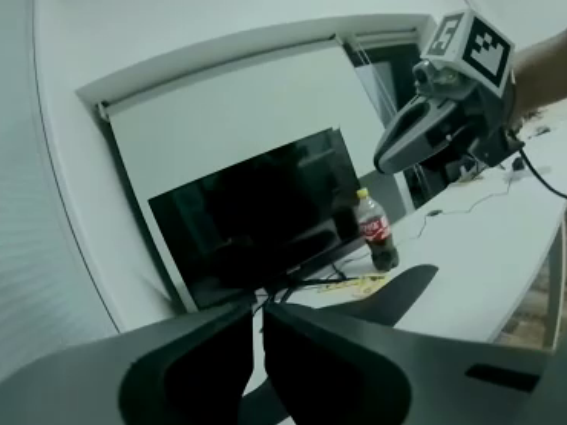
the dark monitor located at (270, 215) max extent:
0.61 meters.
camera range to the soda bottle:
0.62 meters.
the dark monitor located at (270, 215) breadth:
0.37 meters.
